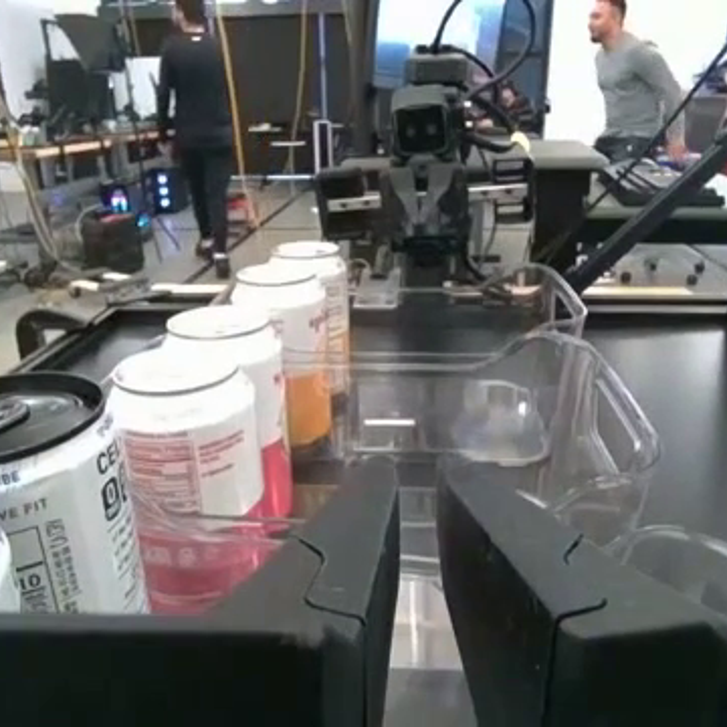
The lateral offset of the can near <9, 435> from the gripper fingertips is 9.9 centimeters left.
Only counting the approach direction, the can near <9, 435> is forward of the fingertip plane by 4.9 centimeters.
